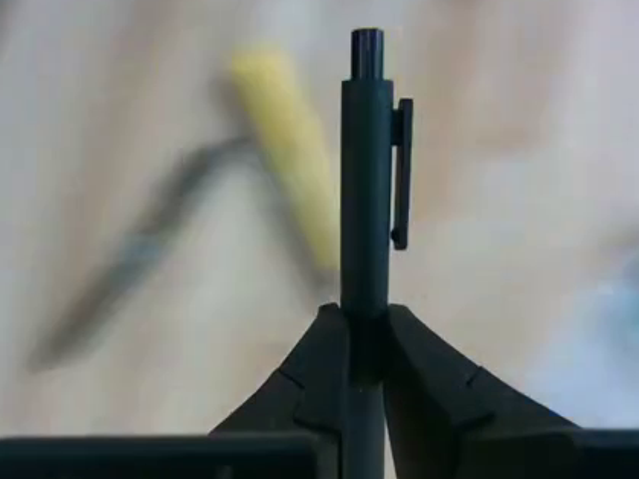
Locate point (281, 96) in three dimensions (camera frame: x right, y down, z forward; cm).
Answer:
(-2.1, -8.0, 28.2)

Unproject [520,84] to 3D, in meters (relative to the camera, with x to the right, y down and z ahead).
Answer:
(0.122, -0.093, 0.299)

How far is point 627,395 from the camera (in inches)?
10.69

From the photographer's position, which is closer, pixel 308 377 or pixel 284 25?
pixel 308 377

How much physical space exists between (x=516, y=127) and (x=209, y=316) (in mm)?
206

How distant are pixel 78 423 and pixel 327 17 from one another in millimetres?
257

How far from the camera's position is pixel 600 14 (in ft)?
1.028

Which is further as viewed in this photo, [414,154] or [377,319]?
[414,154]

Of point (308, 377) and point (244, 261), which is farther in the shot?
point (244, 261)

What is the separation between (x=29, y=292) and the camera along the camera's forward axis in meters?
0.251

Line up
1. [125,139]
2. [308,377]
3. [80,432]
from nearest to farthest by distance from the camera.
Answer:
[308,377] → [80,432] → [125,139]

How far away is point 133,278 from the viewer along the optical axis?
0.844 feet

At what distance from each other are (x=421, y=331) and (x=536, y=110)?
252mm

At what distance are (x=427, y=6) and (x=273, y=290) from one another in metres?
0.194

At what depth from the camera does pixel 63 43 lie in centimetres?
27.4

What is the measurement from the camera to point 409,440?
8.0cm

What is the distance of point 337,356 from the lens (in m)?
0.079

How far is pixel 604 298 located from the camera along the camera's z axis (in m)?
0.280

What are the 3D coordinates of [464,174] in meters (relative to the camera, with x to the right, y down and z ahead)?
(0.083, -0.037, 0.285)

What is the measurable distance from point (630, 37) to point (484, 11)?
98 millimetres

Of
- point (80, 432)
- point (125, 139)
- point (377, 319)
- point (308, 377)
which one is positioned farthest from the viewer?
point (125, 139)

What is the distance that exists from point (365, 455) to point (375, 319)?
0.026 meters

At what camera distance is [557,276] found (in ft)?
0.918
